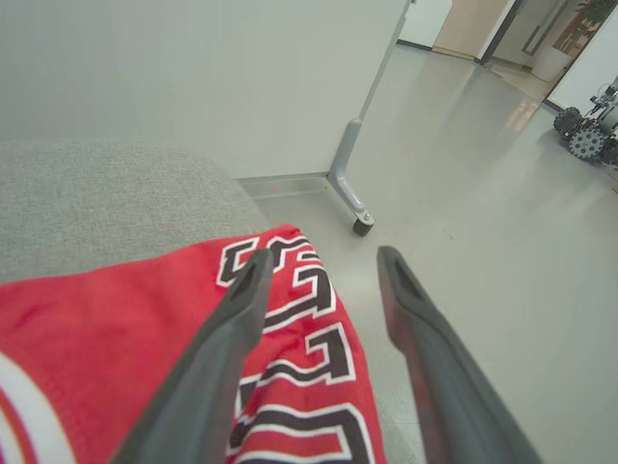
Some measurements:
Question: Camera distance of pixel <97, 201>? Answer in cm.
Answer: Approx. 21.6 cm

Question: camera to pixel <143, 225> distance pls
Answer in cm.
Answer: Approx. 21.4 cm

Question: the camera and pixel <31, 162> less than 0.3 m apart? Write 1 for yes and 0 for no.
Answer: 1

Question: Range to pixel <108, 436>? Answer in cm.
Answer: Approx. 13.2 cm

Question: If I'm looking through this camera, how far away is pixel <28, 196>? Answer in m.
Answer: Approx. 0.200 m

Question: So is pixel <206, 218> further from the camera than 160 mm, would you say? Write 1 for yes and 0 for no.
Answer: 1

